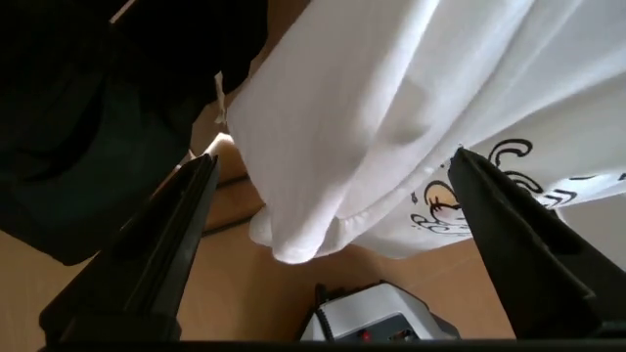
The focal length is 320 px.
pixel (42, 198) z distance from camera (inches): 11.4
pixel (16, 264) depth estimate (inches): 41.4
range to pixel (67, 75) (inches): 9.8
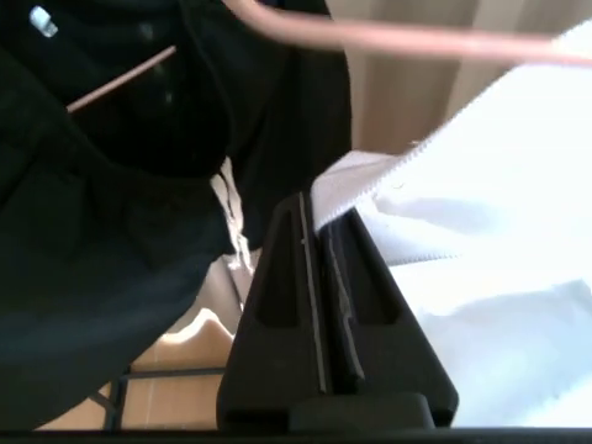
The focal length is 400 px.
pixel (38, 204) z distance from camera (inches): 9.6
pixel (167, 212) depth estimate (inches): 12.0
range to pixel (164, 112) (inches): 12.1
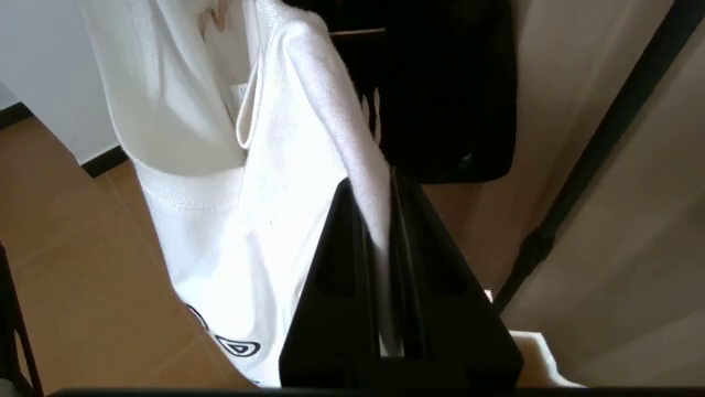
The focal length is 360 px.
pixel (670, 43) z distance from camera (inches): 9.2
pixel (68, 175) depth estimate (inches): 72.2
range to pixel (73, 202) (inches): 67.8
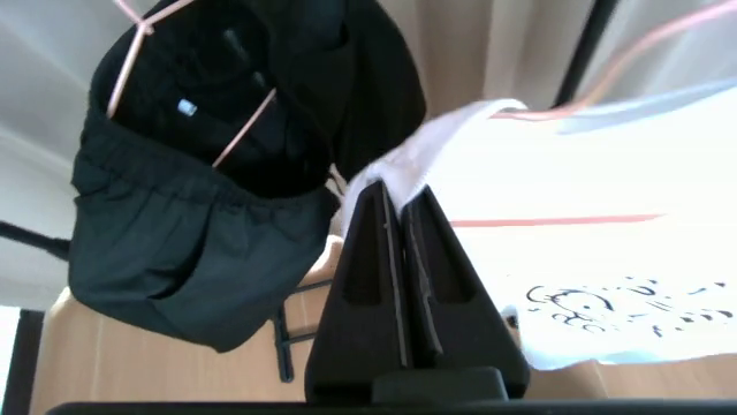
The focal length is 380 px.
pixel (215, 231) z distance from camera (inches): 14.3
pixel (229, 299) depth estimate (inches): 17.2
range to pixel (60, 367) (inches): 57.0
